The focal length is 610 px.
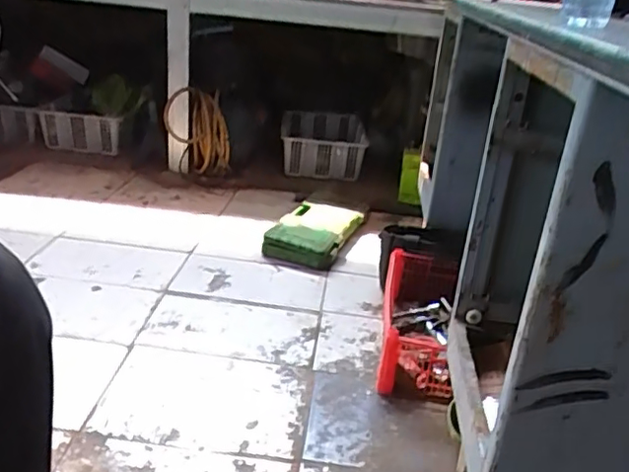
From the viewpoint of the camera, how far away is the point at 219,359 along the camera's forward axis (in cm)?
127.7

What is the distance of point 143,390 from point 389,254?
0.70m

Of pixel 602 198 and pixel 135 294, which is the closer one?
pixel 602 198

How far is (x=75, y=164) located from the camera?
228.5 cm

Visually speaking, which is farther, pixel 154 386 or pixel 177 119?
pixel 177 119

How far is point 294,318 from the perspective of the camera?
1.49 m

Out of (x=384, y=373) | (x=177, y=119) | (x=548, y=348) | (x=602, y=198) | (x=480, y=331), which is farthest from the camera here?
(x=177, y=119)

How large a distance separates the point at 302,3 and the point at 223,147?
60.9 cm

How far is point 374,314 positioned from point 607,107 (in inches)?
40.45

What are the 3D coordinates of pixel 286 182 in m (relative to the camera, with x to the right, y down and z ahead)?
(-0.109, -0.208, 2.346)

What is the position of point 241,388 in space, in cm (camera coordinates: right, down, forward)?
(-14.8, 30.7, 122.2)

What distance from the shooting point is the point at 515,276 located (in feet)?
3.32

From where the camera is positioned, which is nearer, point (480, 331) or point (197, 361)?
point (480, 331)

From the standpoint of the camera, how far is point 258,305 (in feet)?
4.94

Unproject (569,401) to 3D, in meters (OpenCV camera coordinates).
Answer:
(0.289, 0.187, 0.686)

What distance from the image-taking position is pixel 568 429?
2.315ft

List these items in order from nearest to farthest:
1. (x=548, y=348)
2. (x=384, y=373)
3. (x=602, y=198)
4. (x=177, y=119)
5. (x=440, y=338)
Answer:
(x=602, y=198)
(x=548, y=348)
(x=384, y=373)
(x=440, y=338)
(x=177, y=119)

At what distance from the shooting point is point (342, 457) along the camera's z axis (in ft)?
3.53

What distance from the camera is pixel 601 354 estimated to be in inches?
25.83

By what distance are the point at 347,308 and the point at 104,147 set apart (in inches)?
51.90

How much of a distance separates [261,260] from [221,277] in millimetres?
168

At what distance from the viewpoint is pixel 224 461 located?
1046mm
